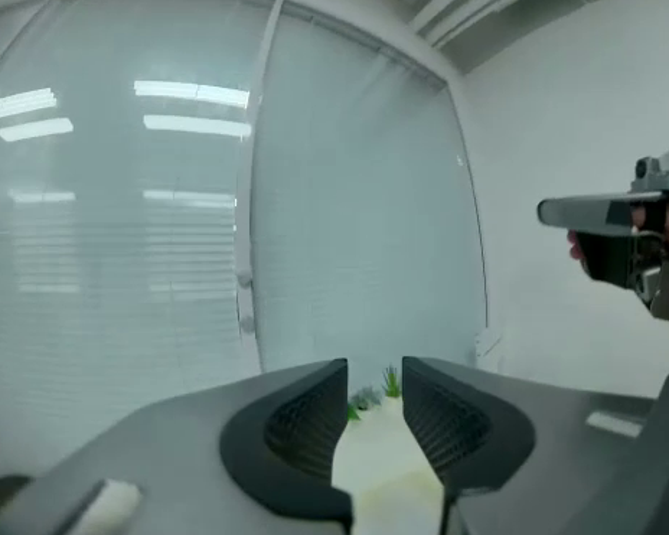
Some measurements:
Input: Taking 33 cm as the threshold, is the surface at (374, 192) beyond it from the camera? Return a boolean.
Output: true
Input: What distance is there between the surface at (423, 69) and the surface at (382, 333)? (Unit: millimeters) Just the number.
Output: 1386
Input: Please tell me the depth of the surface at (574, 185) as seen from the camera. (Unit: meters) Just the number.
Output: 0.606
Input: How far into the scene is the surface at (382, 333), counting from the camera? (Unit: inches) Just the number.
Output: 26.3
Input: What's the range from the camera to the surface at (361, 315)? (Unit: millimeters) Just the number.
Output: 641
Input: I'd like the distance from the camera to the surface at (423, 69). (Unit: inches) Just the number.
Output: 34.9
